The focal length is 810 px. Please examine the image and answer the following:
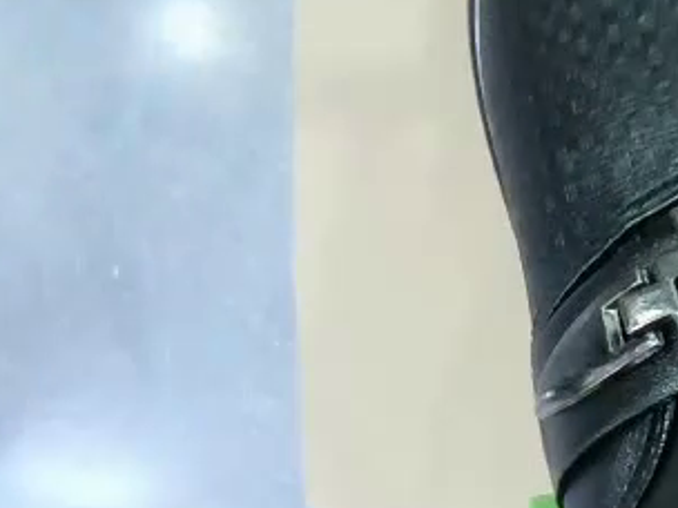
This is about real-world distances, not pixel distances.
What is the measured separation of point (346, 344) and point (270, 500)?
3.883ft

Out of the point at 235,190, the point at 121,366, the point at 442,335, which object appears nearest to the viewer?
the point at 442,335

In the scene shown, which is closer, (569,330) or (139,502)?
(569,330)

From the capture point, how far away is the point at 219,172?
1304 mm

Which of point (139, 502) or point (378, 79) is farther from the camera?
point (139, 502)

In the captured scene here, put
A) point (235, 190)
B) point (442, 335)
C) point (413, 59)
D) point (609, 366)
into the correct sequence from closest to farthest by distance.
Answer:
point (609, 366) < point (413, 59) < point (442, 335) < point (235, 190)

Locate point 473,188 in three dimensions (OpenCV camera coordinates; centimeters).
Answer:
(5.3, -2.6, 31.8)

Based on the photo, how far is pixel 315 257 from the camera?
33.9cm

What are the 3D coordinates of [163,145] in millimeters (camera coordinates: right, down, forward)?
(-291, -180, 1317)

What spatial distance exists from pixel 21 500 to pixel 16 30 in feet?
3.140

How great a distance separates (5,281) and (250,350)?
510mm

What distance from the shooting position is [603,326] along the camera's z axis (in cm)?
10.4

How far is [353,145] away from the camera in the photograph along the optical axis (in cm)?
32.3

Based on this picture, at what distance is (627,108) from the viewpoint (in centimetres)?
10.7

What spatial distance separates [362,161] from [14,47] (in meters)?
1.222

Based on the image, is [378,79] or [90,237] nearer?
[378,79]

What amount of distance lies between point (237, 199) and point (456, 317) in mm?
1006

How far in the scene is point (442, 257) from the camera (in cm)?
32.7

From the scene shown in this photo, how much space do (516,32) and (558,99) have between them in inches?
0.61

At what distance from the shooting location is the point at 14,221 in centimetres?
142.6

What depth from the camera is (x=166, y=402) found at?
1.445 meters

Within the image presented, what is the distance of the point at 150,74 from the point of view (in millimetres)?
1293

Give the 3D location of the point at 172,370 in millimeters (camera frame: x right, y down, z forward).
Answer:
(-301, 204, 1425)
